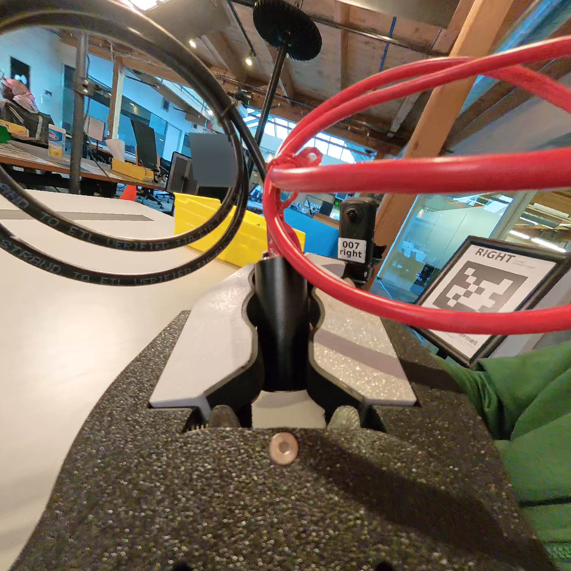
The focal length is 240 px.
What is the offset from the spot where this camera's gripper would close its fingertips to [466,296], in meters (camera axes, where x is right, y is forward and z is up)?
(0.472, 0.479, -0.039)

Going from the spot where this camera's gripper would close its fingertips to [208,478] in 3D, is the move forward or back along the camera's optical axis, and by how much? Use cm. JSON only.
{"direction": "back", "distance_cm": 9.8}

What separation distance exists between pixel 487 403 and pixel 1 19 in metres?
0.494

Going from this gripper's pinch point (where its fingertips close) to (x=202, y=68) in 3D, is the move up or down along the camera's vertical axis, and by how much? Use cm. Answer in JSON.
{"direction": "up", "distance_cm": 7.5}

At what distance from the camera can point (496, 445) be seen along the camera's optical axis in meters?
0.269

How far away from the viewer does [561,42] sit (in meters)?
0.090

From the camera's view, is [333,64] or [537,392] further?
[333,64]

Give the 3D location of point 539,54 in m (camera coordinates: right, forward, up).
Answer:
(0.102, 0.096, 0.092)

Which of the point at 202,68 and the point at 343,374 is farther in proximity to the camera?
the point at 202,68

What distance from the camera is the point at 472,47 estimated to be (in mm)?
1366

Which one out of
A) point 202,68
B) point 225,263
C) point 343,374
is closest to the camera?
point 343,374

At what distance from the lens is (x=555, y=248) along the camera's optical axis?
2.710 m

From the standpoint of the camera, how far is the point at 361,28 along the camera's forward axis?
10.378 ft

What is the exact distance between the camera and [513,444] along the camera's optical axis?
0.829 ft

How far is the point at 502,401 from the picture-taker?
317mm

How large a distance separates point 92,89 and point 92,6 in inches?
30.47

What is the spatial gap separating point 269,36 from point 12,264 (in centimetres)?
183.4

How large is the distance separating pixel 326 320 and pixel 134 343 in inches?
8.34

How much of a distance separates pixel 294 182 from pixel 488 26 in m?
2.201

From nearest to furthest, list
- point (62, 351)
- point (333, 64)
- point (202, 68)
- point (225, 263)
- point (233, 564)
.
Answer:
point (233, 564)
point (202, 68)
point (62, 351)
point (225, 263)
point (333, 64)

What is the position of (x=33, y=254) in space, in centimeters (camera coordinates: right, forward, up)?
(-9.0, 8.5, 1.1)

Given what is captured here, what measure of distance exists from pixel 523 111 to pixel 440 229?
5.338 feet

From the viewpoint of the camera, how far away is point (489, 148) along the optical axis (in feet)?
11.108

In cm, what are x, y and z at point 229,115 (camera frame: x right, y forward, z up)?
(-2.5, 10.7, 7.6)

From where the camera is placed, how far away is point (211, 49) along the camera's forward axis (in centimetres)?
472.8

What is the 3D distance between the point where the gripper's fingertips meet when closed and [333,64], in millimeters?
5467

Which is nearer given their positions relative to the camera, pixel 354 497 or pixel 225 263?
pixel 354 497
